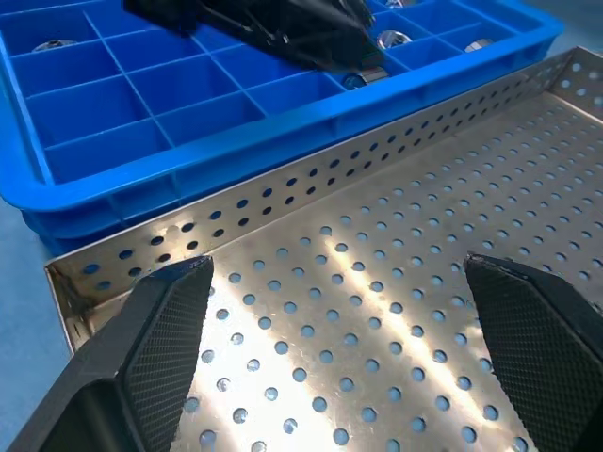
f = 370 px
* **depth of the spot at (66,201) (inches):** 5.9
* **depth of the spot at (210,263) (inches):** 4.0
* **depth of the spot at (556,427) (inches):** 2.6
